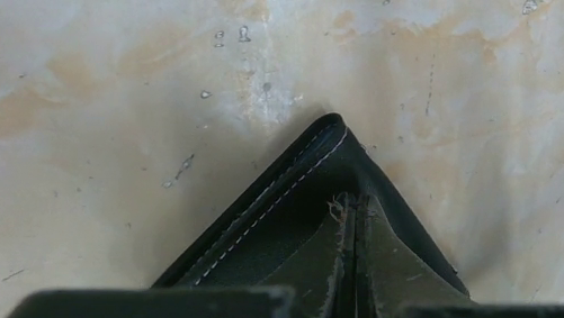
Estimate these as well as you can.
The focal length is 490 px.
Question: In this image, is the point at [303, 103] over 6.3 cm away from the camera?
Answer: yes

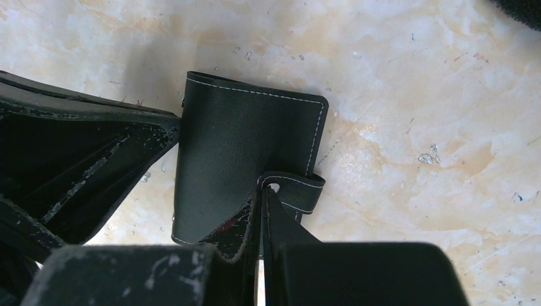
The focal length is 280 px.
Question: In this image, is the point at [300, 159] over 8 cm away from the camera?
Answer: yes

